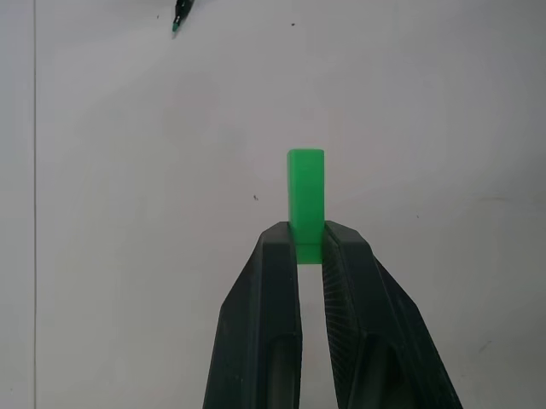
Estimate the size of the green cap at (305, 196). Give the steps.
Actual size ≈ 3.2 cm
Edges: (305, 149), (305, 263)
Apparent size = 263 - 149 = 114 px
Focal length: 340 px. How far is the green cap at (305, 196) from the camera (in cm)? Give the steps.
Distance from the camera = focal length · actual size / apparent size = 340 · 3.2 / 114 = 9.5 cm
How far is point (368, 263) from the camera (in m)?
0.072
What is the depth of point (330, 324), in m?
0.082
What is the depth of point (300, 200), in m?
0.094
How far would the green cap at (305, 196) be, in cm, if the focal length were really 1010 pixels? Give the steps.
Distance from the camera = focal length · actual size / apparent size = 1010 · 3.2 / 114 = 28.4 cm
